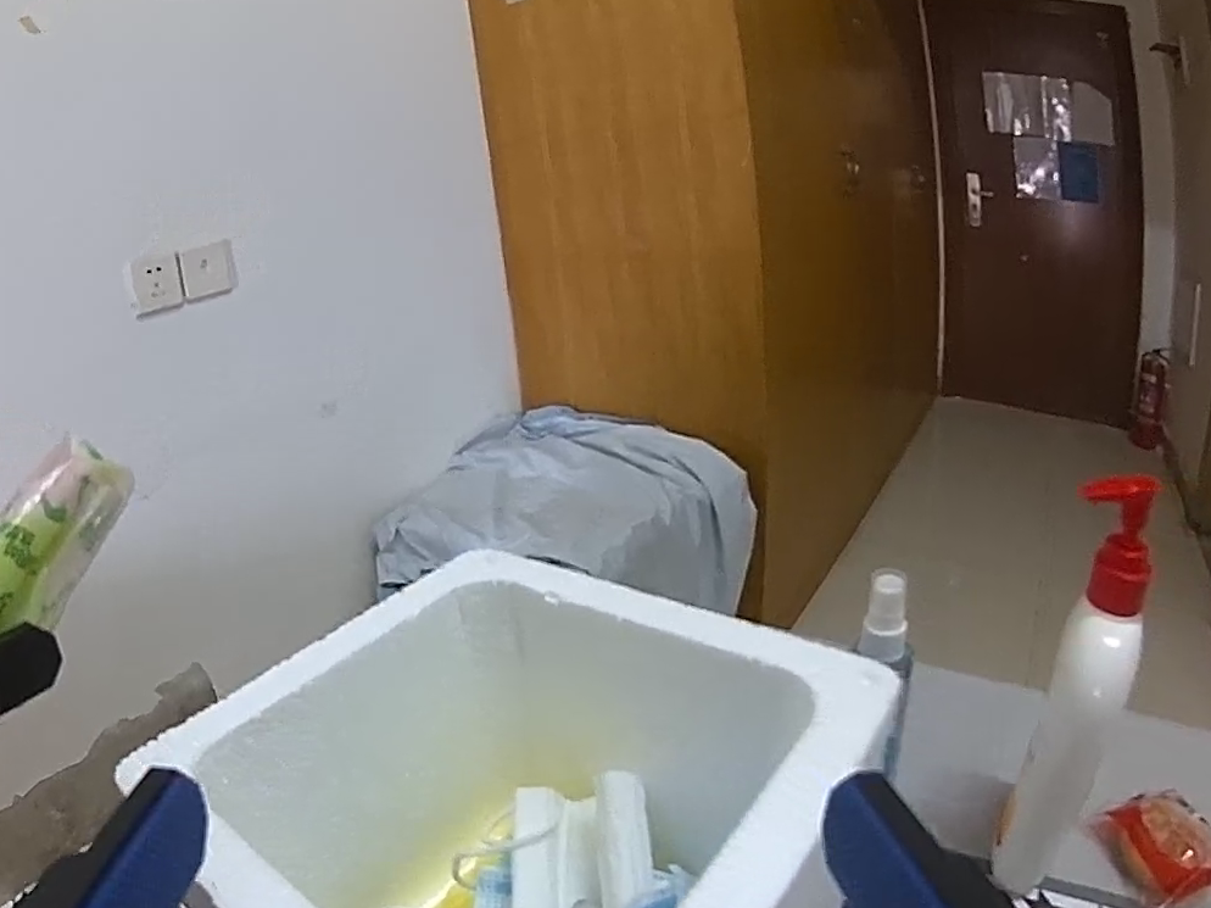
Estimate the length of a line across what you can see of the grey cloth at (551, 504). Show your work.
Actual size ≈ 66.0 cm
Edge pixels: (414, 497), (756, 516)
Size in the image = sqrt((756 - 414)^2 + (516 - 497)^2) = 343 px
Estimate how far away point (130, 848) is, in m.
0.084
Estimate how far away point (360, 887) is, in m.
0.272
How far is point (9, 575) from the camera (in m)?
0.161
